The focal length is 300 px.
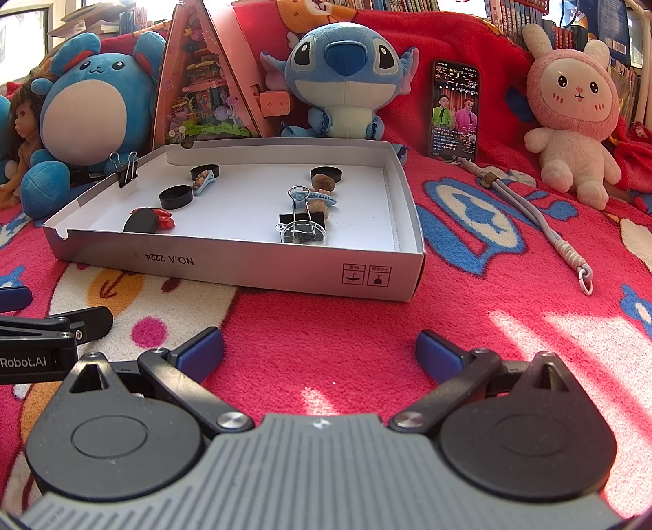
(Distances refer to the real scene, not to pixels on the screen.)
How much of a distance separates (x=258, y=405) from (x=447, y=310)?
11.9 centimetres

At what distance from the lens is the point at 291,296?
178 millimetres

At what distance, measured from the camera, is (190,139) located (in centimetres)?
36.0

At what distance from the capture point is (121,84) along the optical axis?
0.295 meters

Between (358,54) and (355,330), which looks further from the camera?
(358,54)

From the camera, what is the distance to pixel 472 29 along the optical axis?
1.051 ft

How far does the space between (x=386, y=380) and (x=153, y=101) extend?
1.451 ft

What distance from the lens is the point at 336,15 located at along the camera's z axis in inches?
13.91

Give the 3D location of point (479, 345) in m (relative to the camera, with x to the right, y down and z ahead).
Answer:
(0.087, 0.048, 0.148)

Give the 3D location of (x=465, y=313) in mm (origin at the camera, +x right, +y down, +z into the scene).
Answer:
(86, 33, 167)

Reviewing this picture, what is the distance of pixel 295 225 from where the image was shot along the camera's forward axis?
211 mm

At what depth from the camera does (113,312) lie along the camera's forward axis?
0.519 feet

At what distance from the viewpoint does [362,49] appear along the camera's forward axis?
27.9 centimetres

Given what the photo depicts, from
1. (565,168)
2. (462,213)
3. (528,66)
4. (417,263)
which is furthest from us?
(528,66)

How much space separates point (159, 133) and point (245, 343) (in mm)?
353

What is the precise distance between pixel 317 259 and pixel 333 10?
16.79 inches

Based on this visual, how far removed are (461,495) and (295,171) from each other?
1.089 feet

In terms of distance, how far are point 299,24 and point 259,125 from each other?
185mm

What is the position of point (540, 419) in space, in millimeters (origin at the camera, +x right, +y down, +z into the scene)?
(46, 34, 45)

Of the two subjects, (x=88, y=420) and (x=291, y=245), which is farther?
(x=291, y=245)

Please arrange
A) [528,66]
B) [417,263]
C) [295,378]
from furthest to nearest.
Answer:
[528,66]
[417,263]
[295,378]

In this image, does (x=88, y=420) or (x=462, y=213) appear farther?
(x=462, y=213)

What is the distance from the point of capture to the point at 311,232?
213 mm
